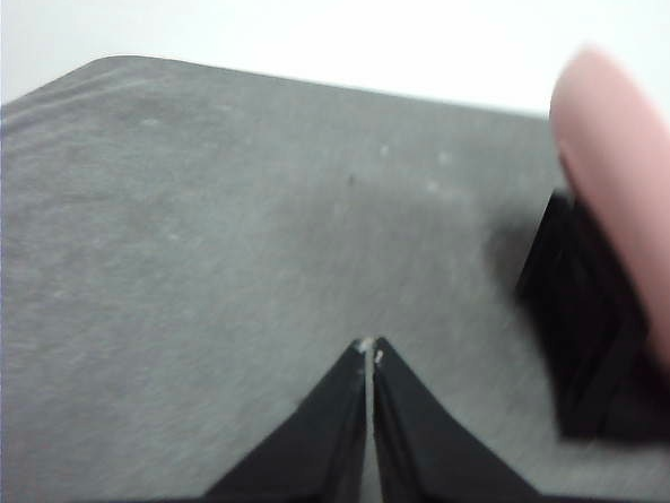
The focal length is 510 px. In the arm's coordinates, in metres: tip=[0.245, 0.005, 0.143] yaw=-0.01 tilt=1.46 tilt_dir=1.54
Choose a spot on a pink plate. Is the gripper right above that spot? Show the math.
Pink plate: at (644, 220)
Where the gripper would land: below the picture
Offset right in the picture ≈ 0.101 m
Offset up in the picture ≈ 0.078 m
Picture right, in the arm's axes = (cos(yaw), sin(yaw)) = (cos(-0.01), sin(-0.01)) = (1.000, -0.010)
Picture up, in the arm's axes = (-sin(yaw), cos(yaw)) = (0.010, 1.000)
Move = offset right × picture right + offset up × picture up = 0.101 × (1.000, -0.010) + 0.078 × (0.010, 1.000) = (0.102, 0.077) m
Goal = tip + move = (0.245, 0.005) + (0.102, 0.077) = (0.347, 0.082) m
Distance to move = √(0.102² + 0.077²) = 0.128 m
Lined up (within 0.02 m)? 0.128 ≥ 0.02, so no
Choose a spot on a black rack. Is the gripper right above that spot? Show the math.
Black rack: at (582, 322)
Where the gripper would land: below the picture
Offset right in the picture ≈ 0.121 m
Offset up in the picture ≈ 0.120 m
Picture right, in the arm's axes = (cos(yaw), sin(yaw)) = (cos(-0.01), sin(-0.01)) = (1.000, -0.010)
Picture up, in the arm's axes = (-sin(yaw), cos(yaw)) = (0.010, 1.000)
Move = offset right × picture right + offset up × picture up = 0.121 × (1.000, -0.010) + 0.120 × (0.010, 1.000) = (0.122, 0.119) m
Goal = tip + move = (0.245, 0.005) + (0.122, 0.119) = (0.367, 0.124) m
Distance to move = √(0.122² + 0.119²) = 0.170 m
Lined up (within 0.02 m)? 0.170 ≥ 0.02, so no
